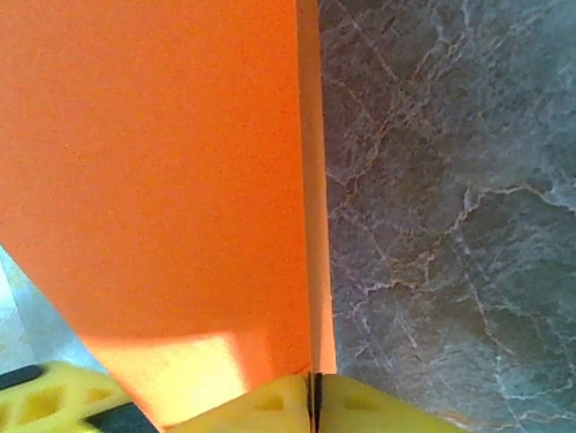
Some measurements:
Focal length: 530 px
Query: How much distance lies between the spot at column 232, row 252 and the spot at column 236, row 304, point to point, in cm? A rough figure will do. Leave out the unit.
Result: 1
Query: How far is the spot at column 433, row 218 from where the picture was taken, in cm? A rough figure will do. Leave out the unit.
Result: 10
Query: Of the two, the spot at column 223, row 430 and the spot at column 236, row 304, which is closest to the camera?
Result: spot at column 223, row 430
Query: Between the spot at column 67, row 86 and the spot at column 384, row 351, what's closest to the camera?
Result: spot at column 67, row 86
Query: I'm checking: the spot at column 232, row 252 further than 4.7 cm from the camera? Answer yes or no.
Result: yes
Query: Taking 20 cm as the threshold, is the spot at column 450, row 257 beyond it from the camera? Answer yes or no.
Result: no
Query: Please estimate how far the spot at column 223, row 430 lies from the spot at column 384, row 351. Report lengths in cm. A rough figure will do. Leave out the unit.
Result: 6
